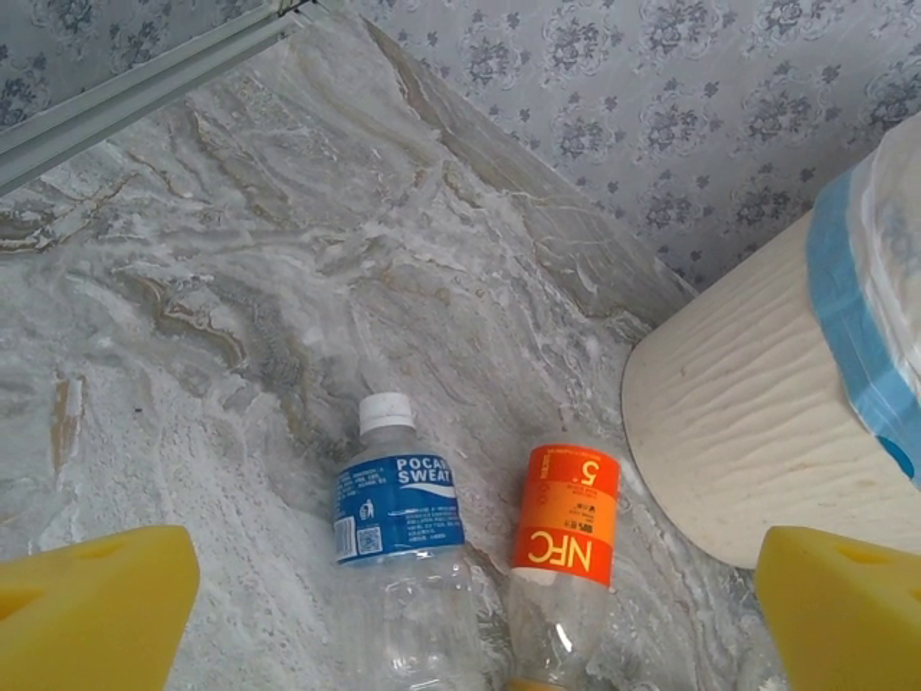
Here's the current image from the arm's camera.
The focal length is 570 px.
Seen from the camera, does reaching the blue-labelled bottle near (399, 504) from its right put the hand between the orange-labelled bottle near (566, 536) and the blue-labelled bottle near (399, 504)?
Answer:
Yes.
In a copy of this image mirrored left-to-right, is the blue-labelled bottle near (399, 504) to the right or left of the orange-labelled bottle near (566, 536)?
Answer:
Right.
